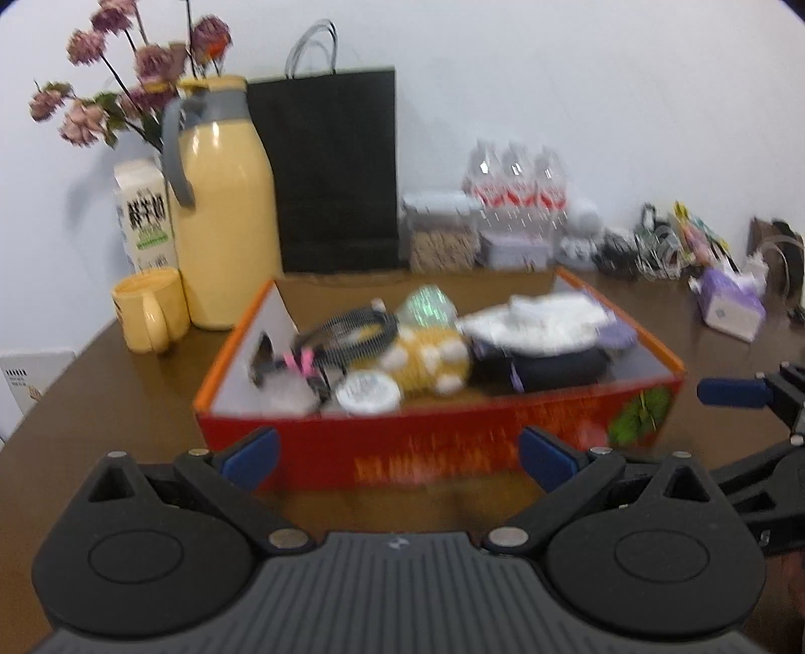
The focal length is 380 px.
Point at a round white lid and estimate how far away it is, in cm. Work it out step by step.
Pixel: (367, 391)
Edges: (335, 393), (401, 393)
Size in the image = 401 - 335 = 66 px
Physical size ≈ 4.2 cm
Depth = focal length × physical size / size in the image = 380 × 4.2 / 66 = 24.2 cm
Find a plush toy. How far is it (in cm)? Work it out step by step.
Pixel: (426, 359)
Edges: (411, 394), (412, 329)
Size in the image = √((412 - 411)² + (394 - 329)²) = 65 px
Physical size ≈ 5.2 cm
Depth = focal length × physical size / size in the image = 380 × 5.2 / 65 = 30.4 cm
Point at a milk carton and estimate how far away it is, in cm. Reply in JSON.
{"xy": [141, 193], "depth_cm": 41.6}
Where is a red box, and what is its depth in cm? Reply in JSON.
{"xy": [443, 439], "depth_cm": 20.6}
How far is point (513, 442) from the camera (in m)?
0.216
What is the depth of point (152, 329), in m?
0.338
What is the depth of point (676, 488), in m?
0.073
